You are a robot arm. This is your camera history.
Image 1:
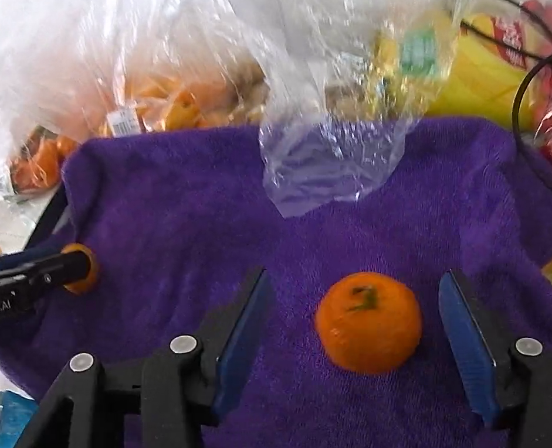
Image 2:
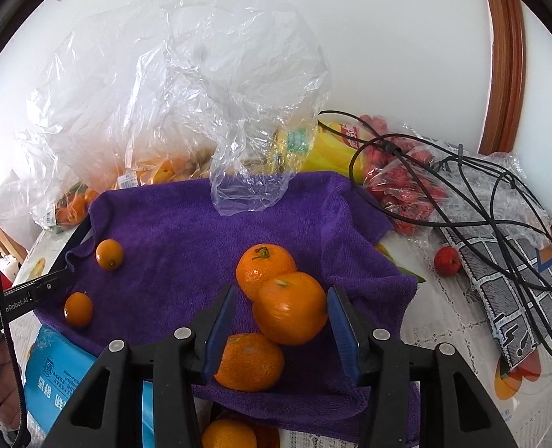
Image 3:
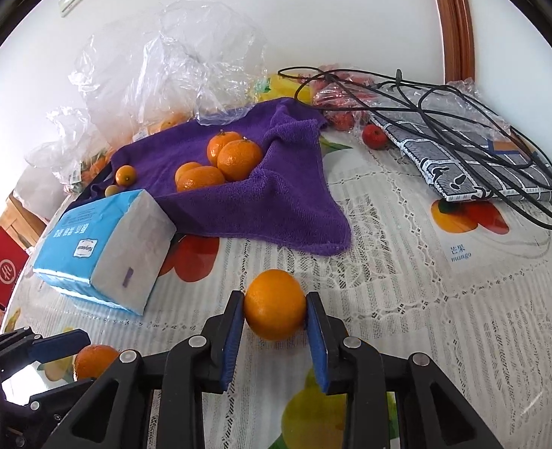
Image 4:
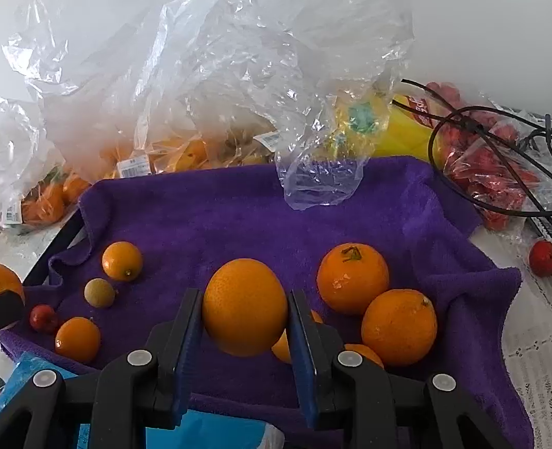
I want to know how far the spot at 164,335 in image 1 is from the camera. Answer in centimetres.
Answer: 20
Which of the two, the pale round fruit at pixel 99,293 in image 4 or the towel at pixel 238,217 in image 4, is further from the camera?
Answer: towel
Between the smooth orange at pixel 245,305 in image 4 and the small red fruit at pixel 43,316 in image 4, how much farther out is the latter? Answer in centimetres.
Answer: 9
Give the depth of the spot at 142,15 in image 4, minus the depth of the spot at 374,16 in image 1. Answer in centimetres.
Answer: 6
